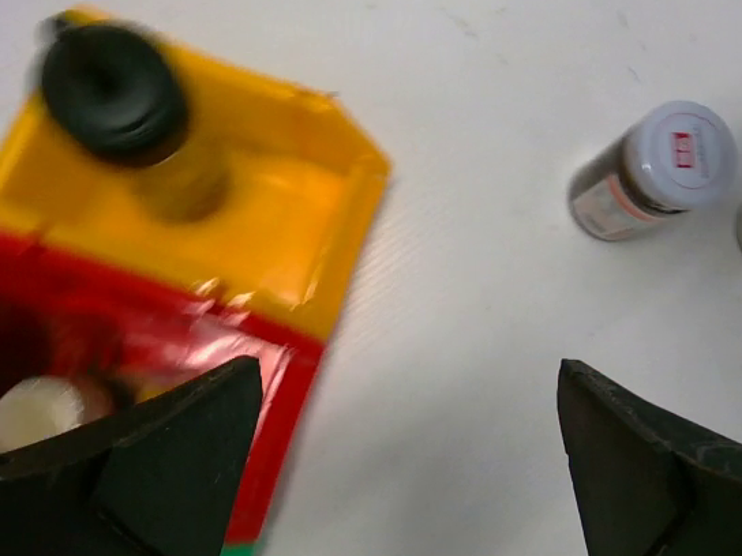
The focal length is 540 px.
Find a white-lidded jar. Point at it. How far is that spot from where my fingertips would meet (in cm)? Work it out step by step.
Where the fingertips would meet: pixel (406, 369), depth ≈ 14.9 cm
White-lidded jar: pixel (671, 166), depth ≈ 29.6 cm
Ahead = object depth − fingertip depth = 29.6 − 14.9 = 14.7 cm
Right of the fingertips ≈ 14.2 cm
Down from the fingertips ≈ -9.6 cm
Distance = √(ahead² + right² + down²) = √(14.7² + 14.2² + (-9.6)²) = 22.6 cm
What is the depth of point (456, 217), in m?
0.373
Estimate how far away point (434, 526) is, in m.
0.349
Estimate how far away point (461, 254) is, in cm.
37.1
